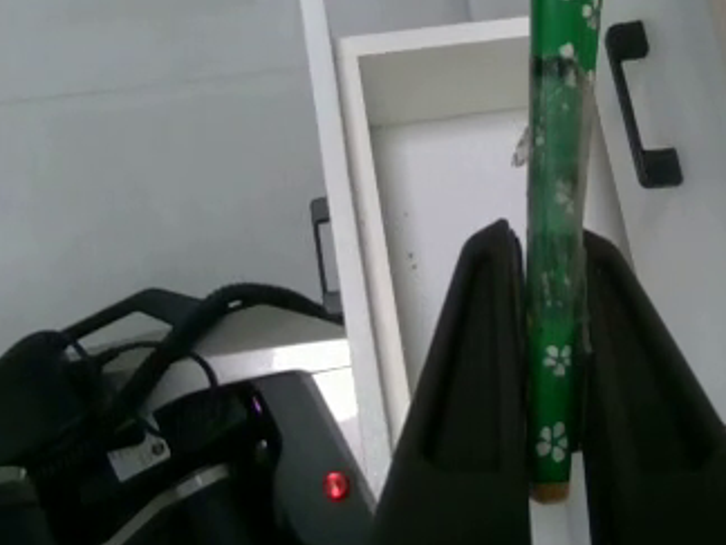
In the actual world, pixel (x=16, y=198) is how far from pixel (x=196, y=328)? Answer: 0.501 m
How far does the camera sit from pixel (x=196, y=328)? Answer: 0.820 m
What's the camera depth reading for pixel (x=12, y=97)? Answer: 1.206 m
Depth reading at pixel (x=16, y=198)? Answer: 1.164 m
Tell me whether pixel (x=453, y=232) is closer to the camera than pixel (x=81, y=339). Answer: Yes
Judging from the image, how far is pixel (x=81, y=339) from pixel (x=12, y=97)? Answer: 0.527 m
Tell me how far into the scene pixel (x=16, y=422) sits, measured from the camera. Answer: 0.767 m
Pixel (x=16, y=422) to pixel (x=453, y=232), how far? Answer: 0.459 m
